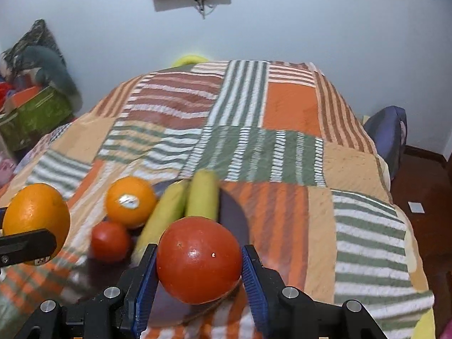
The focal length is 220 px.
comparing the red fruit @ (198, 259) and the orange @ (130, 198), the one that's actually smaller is the red fruit.
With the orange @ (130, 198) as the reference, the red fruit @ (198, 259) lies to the right in the picture.
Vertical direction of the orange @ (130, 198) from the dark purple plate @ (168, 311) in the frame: up
